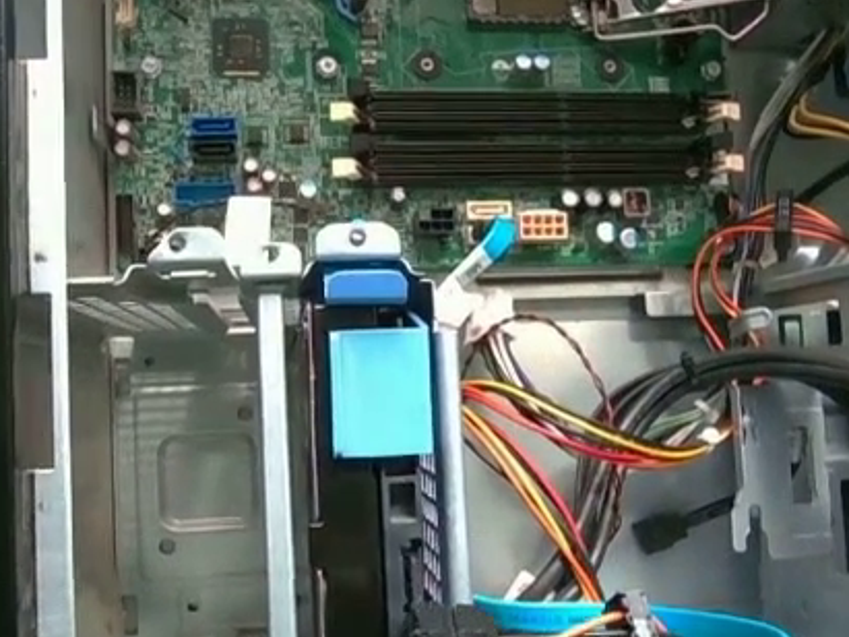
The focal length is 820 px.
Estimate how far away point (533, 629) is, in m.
0.21
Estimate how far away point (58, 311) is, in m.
0.15
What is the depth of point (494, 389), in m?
0.26
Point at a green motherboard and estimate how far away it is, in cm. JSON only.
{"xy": [234, 34], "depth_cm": 30.9}
